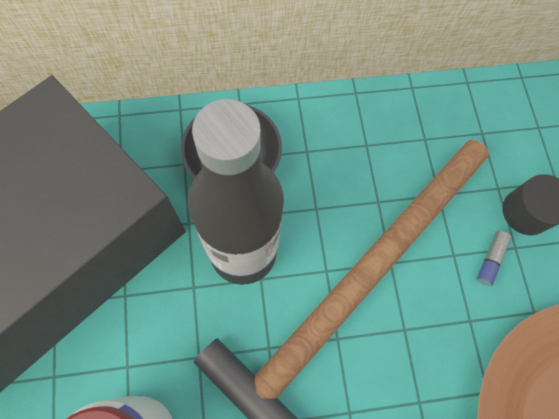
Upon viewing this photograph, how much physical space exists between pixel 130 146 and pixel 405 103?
0.903 feet

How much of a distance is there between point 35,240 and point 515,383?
0.39 m

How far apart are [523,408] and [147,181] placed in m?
0.35

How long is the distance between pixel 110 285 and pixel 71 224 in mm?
78

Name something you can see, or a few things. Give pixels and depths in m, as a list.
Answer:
- hammer (338, 302): 0.398 m
- battery (494, 258): 0.426 m
- cylinder (533, 205): 0.419 m
- bottle (235, 193): 0.250 m

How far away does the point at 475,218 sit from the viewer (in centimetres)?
45.3

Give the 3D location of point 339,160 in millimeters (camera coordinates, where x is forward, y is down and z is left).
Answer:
(466, -47, -57)

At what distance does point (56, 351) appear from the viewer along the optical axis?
401 mm

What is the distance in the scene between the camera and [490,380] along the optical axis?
0.39 metres

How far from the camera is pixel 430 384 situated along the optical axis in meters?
0.40

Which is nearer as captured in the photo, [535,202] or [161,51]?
[535,202]

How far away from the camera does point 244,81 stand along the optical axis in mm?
917

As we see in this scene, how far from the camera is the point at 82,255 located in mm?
331

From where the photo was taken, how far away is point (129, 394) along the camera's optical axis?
1.288ft

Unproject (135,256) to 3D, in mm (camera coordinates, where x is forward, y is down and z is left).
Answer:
(389, 38, 115)

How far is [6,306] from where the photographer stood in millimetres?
318

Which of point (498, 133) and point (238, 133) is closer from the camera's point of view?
point (238, 133)
